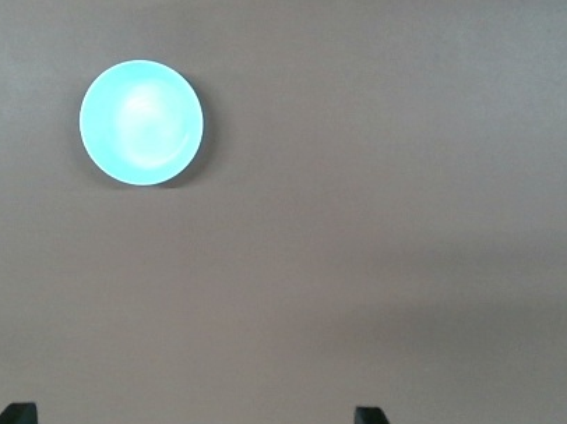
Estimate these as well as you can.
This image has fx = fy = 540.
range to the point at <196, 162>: 566 mm
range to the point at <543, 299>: 619 mm
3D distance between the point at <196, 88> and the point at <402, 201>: 249 mm
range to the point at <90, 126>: 521 mm
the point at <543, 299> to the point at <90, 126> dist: 521 mm
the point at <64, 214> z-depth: 561 mm
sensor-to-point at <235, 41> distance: 553 mm
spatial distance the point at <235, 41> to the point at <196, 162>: 130 mm
